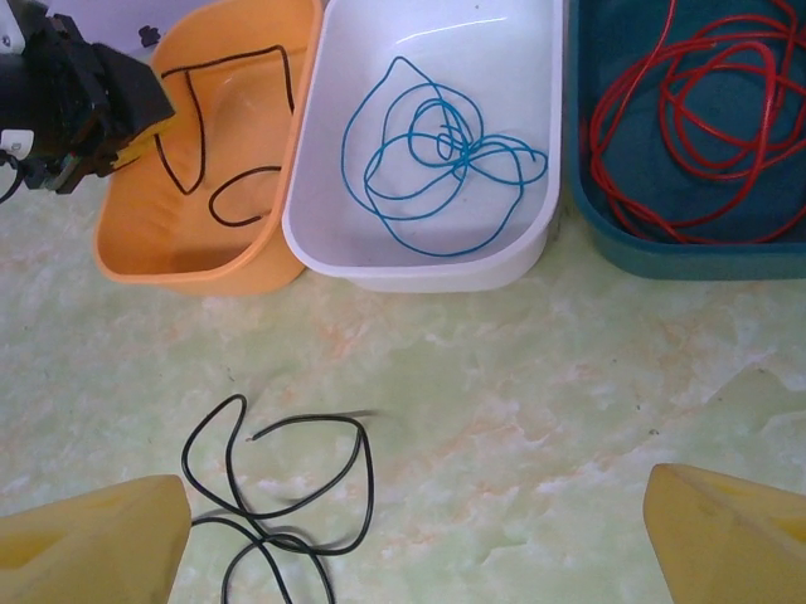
[request] Should the arm shift up or down, in the image from its camera, to be aimed at the dark teal tray at <611, 32>?
[reply] up
[request] What is the current distance between the fingertips and the orange tray at <158, 235>? (in mm) Leave out the unit.
[reply] 374
[request] Ignoring left-right and up-down, how far ahead of the fingers along the approach axis is the blue coil at <460, 147>? (in mm) Leave out the unit.
[reply] 288
[request] Quick check: fingertips to the dark teal tray at <611, 32>, along the approach axis, how far? (in mm) Leave out the unit.
[reply] 312
[request] To get the tool pointing straight at the blue coil at <460, 147>, which way do I go and by how much? (in mm) Leave out the unit. Count left and down as positive.
[reply] -36, -27
